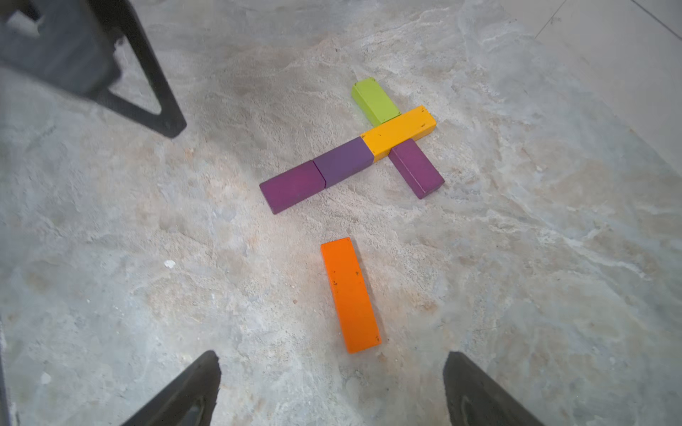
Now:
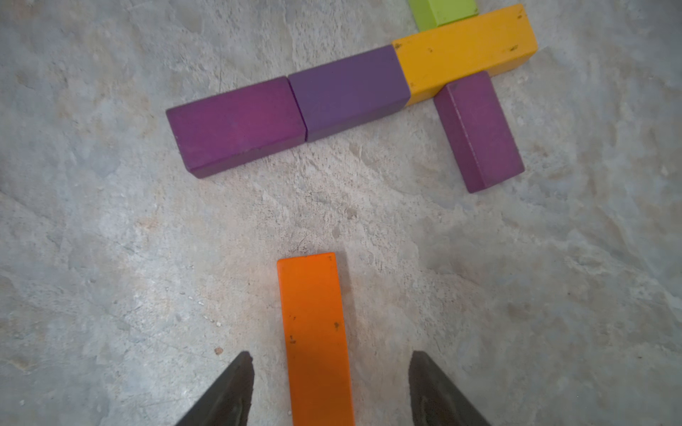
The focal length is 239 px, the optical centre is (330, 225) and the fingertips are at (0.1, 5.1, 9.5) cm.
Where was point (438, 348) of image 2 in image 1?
[421, 287]
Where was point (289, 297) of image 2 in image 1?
[329, 261]
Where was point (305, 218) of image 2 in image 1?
[331, 226]
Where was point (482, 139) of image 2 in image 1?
[417, 170]
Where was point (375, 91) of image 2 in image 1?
[356, 158]
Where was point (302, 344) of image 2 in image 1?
[340, 284]
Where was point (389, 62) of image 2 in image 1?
[360, 144]
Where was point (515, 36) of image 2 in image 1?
[422, 119]
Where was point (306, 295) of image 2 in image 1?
[338, 259]
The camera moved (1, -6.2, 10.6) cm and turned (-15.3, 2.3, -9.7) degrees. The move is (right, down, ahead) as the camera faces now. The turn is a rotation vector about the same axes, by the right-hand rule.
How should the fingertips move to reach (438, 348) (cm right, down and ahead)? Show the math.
Match in image 1: (421, 287)
Lens distortion: small
Without the rotation = (421, 287) rotated by (15.3, -2.3, 9.7) degrees = (401, 235)
Parallax in y = 235 − 348 = -113 px
Pixels from centre = 235 − 225 = 10 px
Depth = (focal length × move down − pixels from centre × move ahead) ÷ parallax = (239 × (-6.2) − 10 × 10.6) ÷ (-113) = (-1481.8 − 106) ÷ (-113) = -1587.8 ÷ (-113) = 14.1 cm
Right of the camera ≈ 6.4 cm
Down from the camera ≈ 6.8 cm
Offset = (right, down, depth) − fingertips = (6.4, 6.8, 14.1) − (0.1, 5.1, 9.5) = (6.3, 1.7, 4.6) cm
Between the fingers? no
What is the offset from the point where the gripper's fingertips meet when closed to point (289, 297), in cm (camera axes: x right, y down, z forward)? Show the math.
Match in image 1: (329, 261)
Lens distortion: small
Without the rotation = (329, 261) rotated by (15.3, -2.3, 9.7) degrees = (319, 196)
Parallax in y = 196 − 297 = -101 px
Pixels from centre = 196 − 225 = -29 px
Depth = (focal length × move down − pixels from centre × move ahead) ÷ parallax = (239 × (-6.2) − (-29) × 10.6) ÷ (-101) = (-1481.8 − (-307.4)) ÷ (-101) = -1174.4 ÷ (-101) = 11.6 cm
Right of the camera ≈ -2.0 cm
Down from the camera ≈ 3.2 cm
Offset = (right, down, depth) − fingertips = (-2.0, 3.2, 11.6) − (0.1, 5.1, 9.5) = (-2.1, -1.9, 2.1) cm
Between the fingers? no
